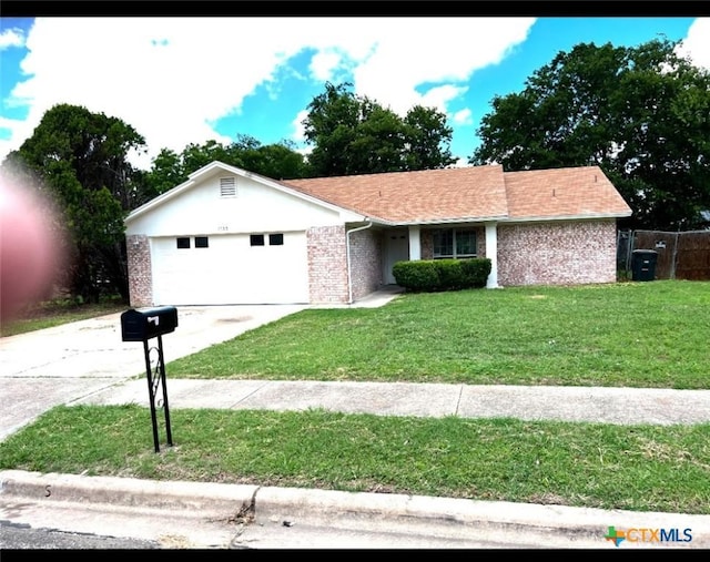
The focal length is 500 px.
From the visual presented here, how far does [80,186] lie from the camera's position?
14305 millimetres

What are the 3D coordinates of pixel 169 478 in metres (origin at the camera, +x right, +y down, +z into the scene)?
(-1.36, 1.44, 3.69)

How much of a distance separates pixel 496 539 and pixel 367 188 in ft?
60.3

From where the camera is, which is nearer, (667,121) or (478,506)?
(478,506)

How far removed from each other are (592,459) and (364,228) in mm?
12272

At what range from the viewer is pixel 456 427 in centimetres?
435

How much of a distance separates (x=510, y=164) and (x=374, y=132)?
8.86 metres

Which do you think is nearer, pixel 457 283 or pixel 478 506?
pixel 478 506

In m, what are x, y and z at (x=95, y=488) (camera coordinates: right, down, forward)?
(-1.88, 1.50, 3.66)

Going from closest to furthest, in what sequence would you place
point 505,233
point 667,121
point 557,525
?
1. point 557,525
2. point 505,233
3. point 667,121

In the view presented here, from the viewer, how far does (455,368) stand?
6.37m

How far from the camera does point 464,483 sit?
3.38m

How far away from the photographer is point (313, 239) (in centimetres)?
1439

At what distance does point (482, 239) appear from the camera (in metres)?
17.6

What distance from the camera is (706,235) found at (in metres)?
16.9

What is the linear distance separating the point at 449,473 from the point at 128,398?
3.99 meters

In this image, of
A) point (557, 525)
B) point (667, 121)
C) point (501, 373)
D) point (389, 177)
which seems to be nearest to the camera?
point (557, 525)

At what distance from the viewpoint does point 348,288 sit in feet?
46.8

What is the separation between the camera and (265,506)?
132 inches

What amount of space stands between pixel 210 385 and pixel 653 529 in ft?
15.7

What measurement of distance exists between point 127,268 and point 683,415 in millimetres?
16890

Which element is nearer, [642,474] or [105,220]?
[642,474]

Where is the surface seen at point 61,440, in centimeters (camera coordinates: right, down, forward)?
(-260, 142, 448)
